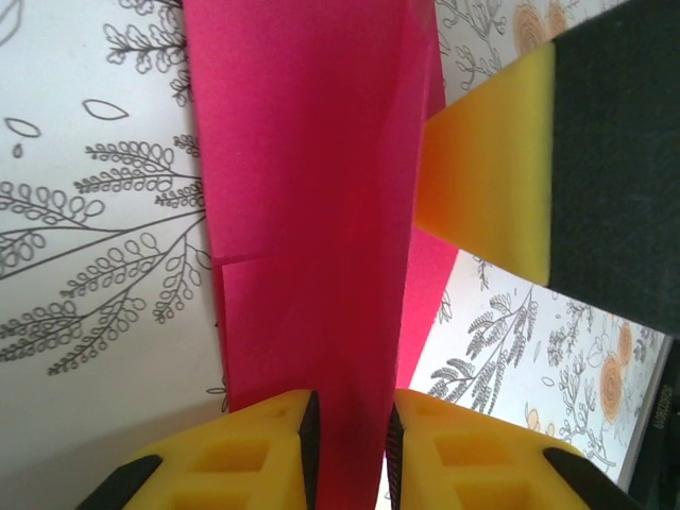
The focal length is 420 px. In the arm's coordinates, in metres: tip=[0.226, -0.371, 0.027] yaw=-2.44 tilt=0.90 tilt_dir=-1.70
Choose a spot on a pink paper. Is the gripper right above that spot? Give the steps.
Pink paper: at (310, 89)
Spot straight below the gripper: (351, 407)
Offset right in the picture ≈ -0.006 m
Offset up in the picture ≈ 0.077 m
Picture right, in the arm's axes = (cos(yaw), sin(yaw)) = (cos(-2.44), sin(-2.44)) = (-0.764, -0.645)
Picture up, in the arm's axes = (-sin(yaw), cos(yaw)) = (0.645, -0.764)
Move = offset right × picture right + offset up × picture up = -0.006 × (-0.764, -0.645) + 0.077 × (0.645, -0.764) = (0.054, -0.055) m
Target = tip + move = (0.226, -0.371) + (0.054, -0.055) = (0.280, -0.426) m
Length of the move = √(0.054² + (-0.055)²) = 0.077 m
Lined up (within 0.02 m)? 0.077 ≥ 0.02, so no
